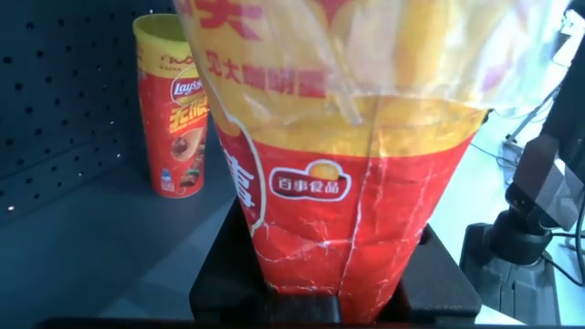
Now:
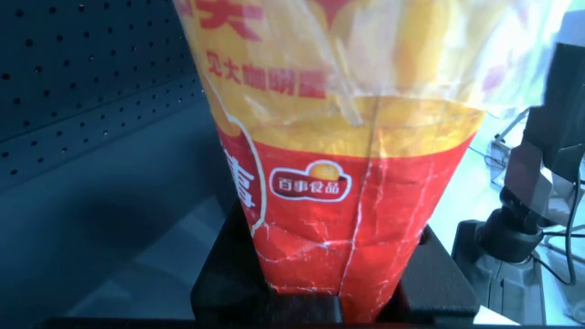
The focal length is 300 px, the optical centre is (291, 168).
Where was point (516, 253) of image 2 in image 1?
[526, 255]
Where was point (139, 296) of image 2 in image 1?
[153, 308]
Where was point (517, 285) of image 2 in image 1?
[529, 287]
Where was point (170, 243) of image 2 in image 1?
[181, 257]
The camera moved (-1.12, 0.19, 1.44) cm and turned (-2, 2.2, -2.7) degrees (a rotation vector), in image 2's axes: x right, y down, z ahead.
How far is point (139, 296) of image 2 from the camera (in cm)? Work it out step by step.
Match in image 1: (153, 308)
Lens distortion: small
Without the rotation = (153, 308) rotated by (2, -2.2, 2.7) degrees = (135, 291)
Parallax in y = 291 - 296 = -5 px, too small to triangulate
Depth: about 25.3 cm
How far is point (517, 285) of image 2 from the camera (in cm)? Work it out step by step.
Match in image 1: (529, 287)
Lens distortion: small
Without the rotation = (529, 287) rotated by (2, -2.2, 2.7) degrees = (502, 282)
Parallax in x = 502 - 517 = -15 px
Pixels from centre = 502 - 291 = 211 px
Depth = (focal length * move right - pixels from centre * move ahead) / parallax = (300 * (-1.12) - 211 * 1.44) / (-15) = (-336 - 303.84) / (-15) = -639.84 / (-15) = 42.7 cm
